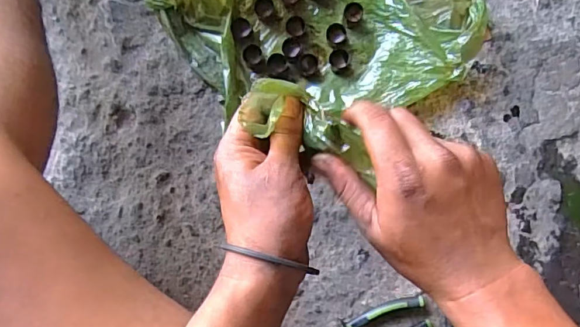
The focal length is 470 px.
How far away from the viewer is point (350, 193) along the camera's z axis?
30.5cm

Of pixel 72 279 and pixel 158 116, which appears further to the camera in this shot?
pixel 158 116

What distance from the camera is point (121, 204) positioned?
0.660 metres

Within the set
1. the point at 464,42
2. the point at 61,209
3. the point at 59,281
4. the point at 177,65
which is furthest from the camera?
the point at 177,65

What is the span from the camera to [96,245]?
402mm

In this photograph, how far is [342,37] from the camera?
2.137ft

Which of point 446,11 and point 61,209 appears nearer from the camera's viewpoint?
point 61,209

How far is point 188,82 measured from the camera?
665 mm

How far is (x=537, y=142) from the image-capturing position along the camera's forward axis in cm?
64.2

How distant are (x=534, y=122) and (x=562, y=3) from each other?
0.556 feet

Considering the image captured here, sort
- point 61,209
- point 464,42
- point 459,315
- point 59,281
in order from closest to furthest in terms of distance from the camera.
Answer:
point 459,315, point 59,281, point 61,209, point 464,42

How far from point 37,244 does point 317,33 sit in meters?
0.454

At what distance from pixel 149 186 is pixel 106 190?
6.1cm

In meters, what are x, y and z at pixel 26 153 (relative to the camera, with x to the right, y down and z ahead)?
(-0.251, -0.009, 0.445)

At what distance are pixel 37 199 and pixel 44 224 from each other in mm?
27

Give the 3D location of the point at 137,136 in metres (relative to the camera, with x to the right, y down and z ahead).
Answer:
(-0.216, -0.037, 0.663)

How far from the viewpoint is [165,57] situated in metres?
0.669

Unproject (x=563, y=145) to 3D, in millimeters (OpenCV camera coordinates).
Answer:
(376, -23, 643)

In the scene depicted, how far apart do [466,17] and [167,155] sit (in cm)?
45.6

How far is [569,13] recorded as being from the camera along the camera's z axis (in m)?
0.653

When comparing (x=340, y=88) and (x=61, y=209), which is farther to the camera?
(x=340, y=88)

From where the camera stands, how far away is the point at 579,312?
62.1cm

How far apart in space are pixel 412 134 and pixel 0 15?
46.5cm
